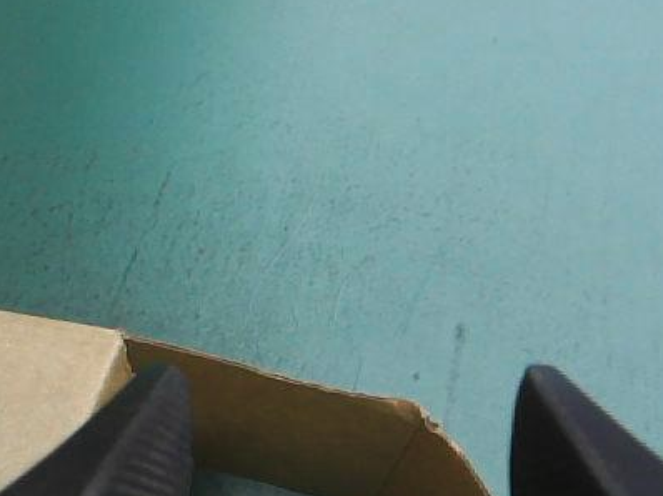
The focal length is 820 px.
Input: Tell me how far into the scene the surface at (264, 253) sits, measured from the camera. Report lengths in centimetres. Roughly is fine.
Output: Somewhere near 49 centimetres.
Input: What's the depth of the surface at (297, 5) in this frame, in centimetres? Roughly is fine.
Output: Around 56 centimetres.
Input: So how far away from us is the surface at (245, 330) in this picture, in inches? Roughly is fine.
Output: Close to 18 inches.
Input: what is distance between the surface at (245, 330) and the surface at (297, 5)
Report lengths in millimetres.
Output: 238 millimetres or so.
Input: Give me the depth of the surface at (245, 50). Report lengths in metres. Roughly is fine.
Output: Its depth is about 0.55 metres.
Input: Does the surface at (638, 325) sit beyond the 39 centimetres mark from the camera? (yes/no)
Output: yes
